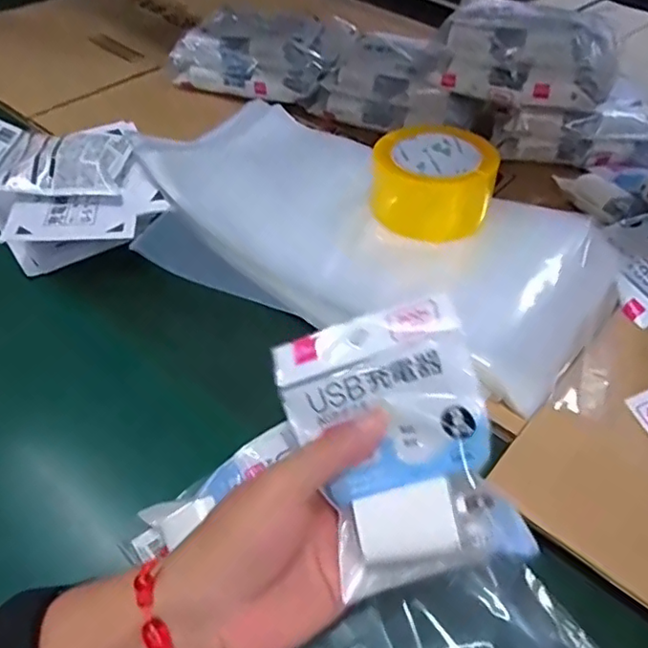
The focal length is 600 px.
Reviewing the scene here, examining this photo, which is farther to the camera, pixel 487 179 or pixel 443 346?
pixel 487 179

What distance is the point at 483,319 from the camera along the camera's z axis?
492mm

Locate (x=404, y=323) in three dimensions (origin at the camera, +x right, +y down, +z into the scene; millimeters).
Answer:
(40, 0, 294)

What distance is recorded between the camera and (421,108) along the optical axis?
0.66 metres

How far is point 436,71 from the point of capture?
0.63 metres

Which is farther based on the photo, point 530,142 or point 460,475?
point 530,142

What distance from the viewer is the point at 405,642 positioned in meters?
0.33

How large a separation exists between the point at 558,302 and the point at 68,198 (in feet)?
1.40

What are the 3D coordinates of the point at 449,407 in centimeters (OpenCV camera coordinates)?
(5.8, 3.9, 27.5)

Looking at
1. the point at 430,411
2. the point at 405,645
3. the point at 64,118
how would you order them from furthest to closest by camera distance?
the point at 64,118 → the point at 405,645 → the point at 430,411

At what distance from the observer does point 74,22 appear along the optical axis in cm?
95.4

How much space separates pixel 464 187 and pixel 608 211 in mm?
160

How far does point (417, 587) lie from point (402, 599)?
11 mm

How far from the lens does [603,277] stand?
0.51 metres

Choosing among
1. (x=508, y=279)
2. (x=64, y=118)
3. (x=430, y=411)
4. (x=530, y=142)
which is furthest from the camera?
(x=64, y=118)

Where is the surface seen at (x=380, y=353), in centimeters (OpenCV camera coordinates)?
(2.8, 1.4, 29.0)

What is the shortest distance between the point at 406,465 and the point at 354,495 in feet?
0.09

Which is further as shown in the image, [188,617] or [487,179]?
[487,179]

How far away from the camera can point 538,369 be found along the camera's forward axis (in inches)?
18.70

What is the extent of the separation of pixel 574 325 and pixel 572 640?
9.67 inches

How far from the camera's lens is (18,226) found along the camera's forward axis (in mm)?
494

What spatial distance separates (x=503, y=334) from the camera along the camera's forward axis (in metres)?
0.49

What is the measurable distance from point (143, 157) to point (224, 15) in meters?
0.33
